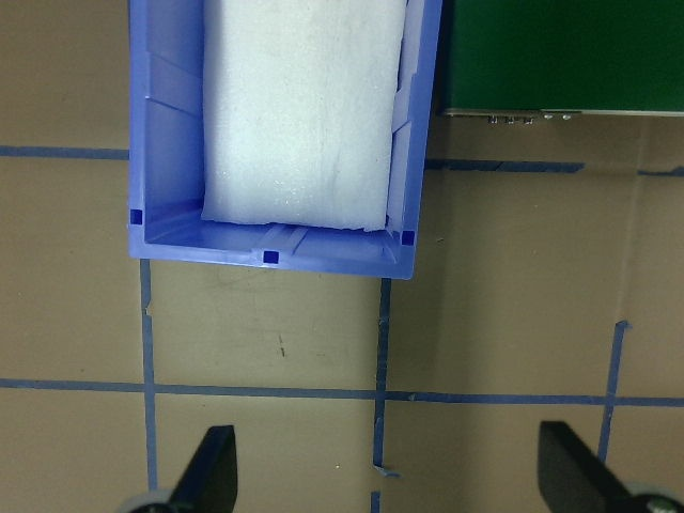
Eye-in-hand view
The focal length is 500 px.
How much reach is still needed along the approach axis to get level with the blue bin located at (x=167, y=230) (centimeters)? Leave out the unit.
23.0
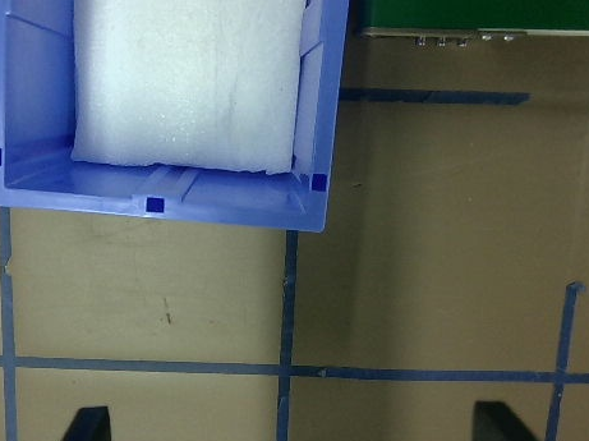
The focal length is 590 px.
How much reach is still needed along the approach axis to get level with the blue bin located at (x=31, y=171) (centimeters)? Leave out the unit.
23.0
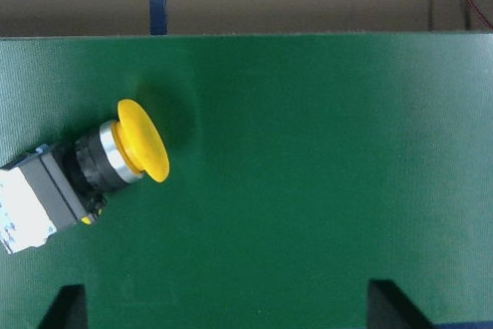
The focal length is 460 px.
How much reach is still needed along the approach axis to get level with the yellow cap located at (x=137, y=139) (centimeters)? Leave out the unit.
3.7
